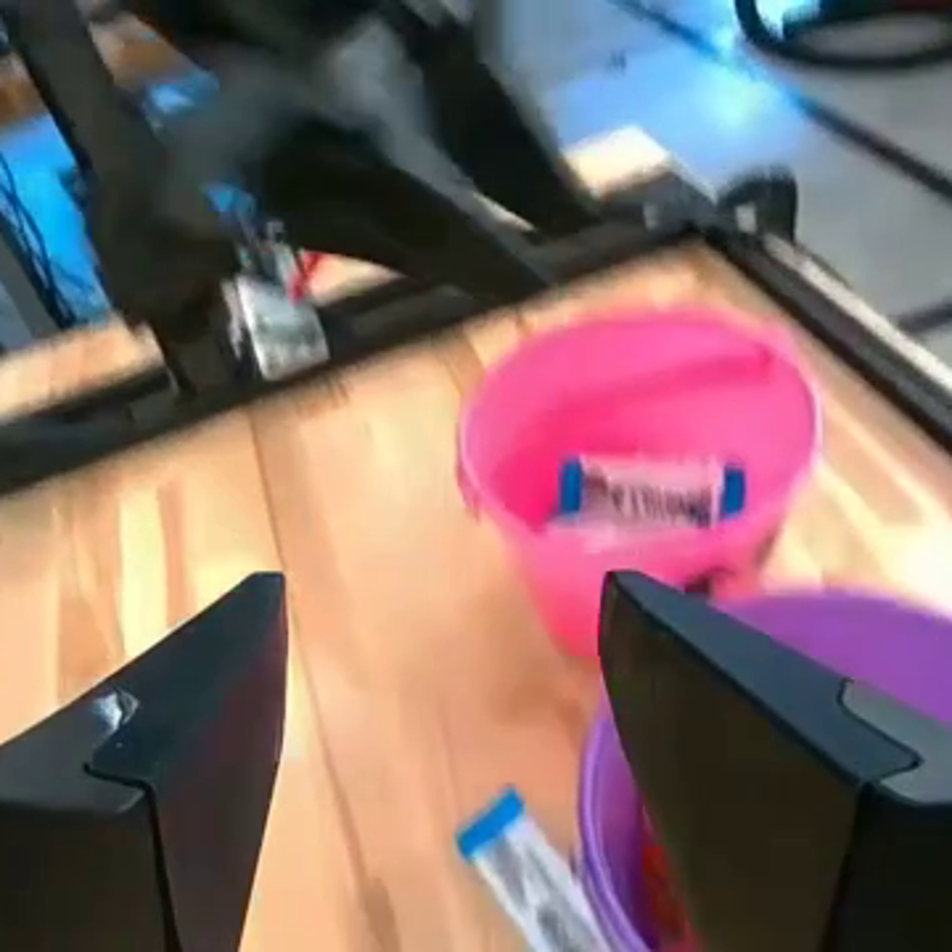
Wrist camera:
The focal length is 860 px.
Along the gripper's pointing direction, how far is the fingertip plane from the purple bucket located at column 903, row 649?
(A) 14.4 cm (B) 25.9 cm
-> A
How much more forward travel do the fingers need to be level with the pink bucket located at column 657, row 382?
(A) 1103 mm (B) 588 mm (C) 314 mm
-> C
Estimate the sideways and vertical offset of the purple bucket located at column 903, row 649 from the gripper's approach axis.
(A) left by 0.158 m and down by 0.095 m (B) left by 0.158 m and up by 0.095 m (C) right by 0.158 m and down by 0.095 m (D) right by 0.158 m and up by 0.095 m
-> C
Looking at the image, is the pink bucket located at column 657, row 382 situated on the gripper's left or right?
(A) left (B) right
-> B
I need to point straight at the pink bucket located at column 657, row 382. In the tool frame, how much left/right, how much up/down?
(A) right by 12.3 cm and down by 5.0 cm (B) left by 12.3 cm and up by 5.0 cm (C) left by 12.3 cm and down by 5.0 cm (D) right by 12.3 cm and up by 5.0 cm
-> A
